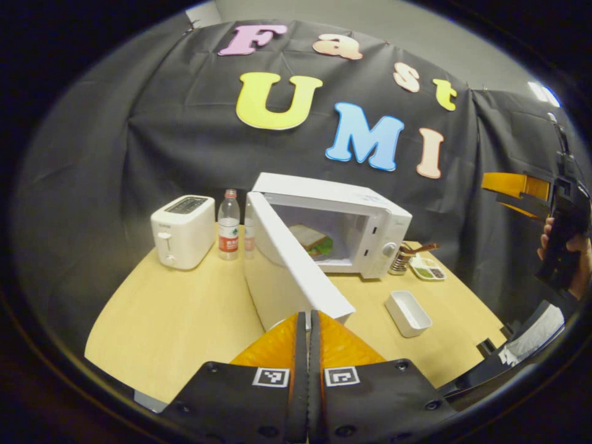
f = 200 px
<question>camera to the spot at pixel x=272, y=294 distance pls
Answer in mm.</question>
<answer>I'd say 245 mm.</answer>
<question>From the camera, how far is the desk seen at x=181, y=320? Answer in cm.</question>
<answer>I'd estimate 33.2 cm.</answer>
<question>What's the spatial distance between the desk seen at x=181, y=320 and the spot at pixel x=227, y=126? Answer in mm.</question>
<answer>My estimate is 755 mm.</answer>
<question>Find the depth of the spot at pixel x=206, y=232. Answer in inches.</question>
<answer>That's 23.4 in.</answer>
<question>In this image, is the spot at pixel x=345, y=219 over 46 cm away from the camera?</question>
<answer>yes</answer>
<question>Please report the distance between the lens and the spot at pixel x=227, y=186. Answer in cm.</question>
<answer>Somewhere near 76.2 cm.</answer>
